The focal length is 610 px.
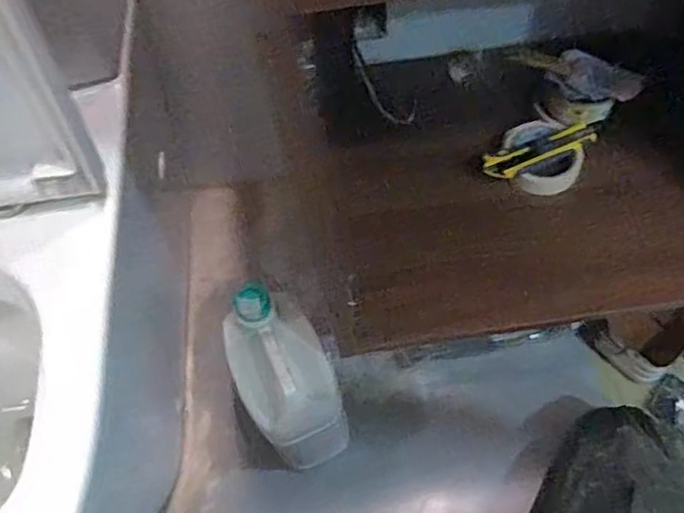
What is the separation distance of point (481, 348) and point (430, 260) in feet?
0.51

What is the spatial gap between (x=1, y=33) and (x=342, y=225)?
20.75 inches

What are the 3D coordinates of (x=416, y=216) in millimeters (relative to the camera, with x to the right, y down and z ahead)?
(111, -59, 886)

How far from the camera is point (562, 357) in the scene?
0.88m

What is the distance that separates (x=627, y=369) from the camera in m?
0.85

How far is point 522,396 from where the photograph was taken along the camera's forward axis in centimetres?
89.4

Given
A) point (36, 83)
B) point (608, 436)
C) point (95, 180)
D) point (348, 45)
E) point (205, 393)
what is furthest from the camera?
point (205, 393)

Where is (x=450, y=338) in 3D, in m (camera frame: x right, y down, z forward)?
(0.166, 0.124, 0.910)

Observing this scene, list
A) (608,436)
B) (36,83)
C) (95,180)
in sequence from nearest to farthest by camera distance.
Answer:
(36,83) → (95,180) → (608,436)

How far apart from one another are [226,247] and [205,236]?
4.3 centimetres

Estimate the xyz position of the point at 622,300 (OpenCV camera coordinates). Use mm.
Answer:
(396, 62, 829)

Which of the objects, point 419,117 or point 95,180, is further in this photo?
point 419,117

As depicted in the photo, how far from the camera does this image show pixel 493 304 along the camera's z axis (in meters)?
0.90

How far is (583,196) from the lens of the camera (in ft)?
2.65

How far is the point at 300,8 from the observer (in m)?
0.80

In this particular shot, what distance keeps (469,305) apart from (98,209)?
0.54 meters

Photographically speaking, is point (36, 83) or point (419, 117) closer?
point (36, 83)

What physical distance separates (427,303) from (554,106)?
0.34 m

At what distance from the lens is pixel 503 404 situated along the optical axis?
0.90 meters

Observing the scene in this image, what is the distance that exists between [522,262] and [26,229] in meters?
0.63

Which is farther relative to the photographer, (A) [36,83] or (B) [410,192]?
(B) [410,192]

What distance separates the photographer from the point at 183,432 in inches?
34.34

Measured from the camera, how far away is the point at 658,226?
2.527ft
